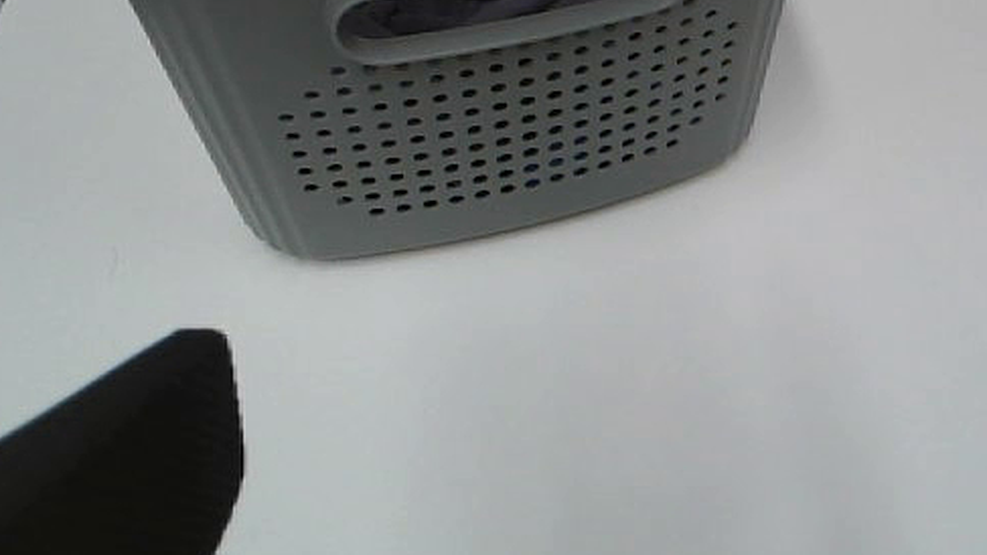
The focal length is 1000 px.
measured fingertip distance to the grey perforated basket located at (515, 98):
0.245 m
